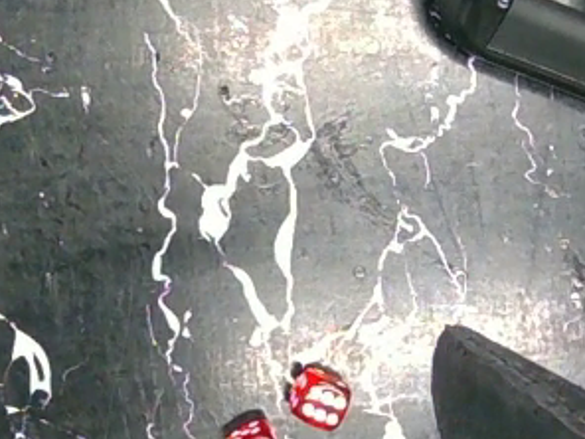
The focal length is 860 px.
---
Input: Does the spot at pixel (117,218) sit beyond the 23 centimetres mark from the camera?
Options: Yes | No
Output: Yes
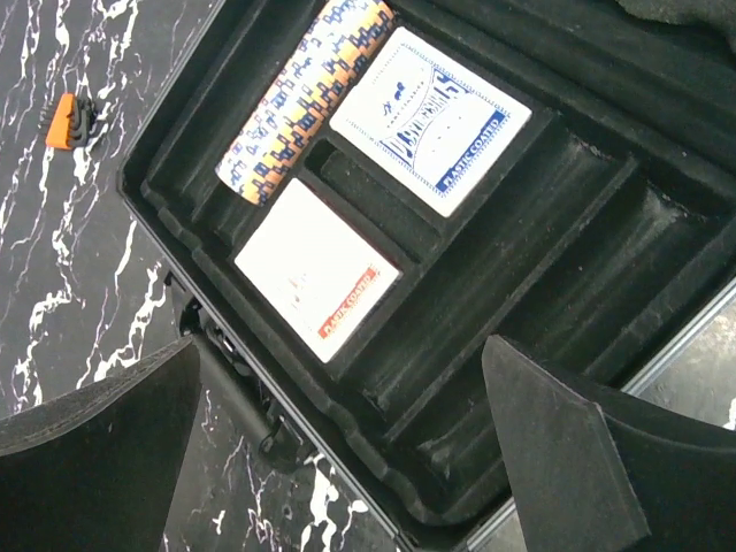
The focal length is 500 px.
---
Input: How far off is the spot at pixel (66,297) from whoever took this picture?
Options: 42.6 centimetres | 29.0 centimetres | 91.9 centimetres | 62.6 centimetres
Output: 42.6 centimetres
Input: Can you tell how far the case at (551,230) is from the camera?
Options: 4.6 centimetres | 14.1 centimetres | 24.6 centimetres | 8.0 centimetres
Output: 24.6 centimetres
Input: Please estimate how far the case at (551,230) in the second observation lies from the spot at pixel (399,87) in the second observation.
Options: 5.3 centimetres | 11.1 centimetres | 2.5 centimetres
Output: 11.1 centimetres
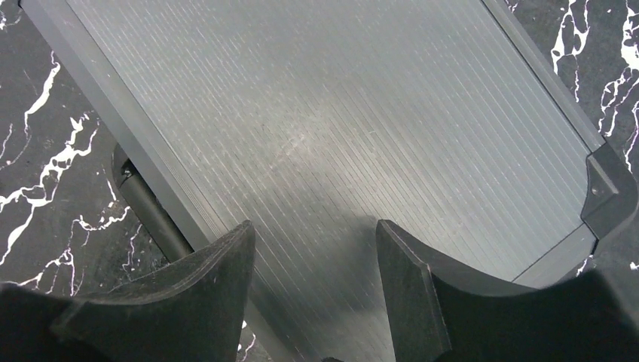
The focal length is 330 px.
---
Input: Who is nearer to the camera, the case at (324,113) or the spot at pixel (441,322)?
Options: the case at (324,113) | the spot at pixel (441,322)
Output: the spot at pixel (441,322)
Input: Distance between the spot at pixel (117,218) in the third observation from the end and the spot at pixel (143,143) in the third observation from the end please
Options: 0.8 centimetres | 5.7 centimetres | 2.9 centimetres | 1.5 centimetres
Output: 2.9 centimetres
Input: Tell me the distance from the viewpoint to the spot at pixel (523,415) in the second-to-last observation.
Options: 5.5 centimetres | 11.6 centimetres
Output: 11.6 centimetres
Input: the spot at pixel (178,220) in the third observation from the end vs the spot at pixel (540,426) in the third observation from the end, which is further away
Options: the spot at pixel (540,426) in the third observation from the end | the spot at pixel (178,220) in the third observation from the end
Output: the spot at pixel (178,220) in the third observation from the end
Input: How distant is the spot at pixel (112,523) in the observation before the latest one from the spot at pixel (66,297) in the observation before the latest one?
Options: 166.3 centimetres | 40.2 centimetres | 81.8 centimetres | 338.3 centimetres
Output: 40.2 centimetres
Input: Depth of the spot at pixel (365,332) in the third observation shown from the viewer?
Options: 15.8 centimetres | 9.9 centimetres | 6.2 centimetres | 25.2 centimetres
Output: 15.8 centimetres
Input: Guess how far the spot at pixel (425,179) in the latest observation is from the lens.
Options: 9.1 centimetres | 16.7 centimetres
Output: 16.7 centimetres
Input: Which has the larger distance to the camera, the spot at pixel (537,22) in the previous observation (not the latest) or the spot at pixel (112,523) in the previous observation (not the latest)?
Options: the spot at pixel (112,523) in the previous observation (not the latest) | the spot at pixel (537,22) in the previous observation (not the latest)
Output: the spot at pixel (537,22) in the previous observation (not the latest)
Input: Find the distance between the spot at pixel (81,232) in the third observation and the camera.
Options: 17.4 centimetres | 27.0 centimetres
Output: 27.0 centimetres
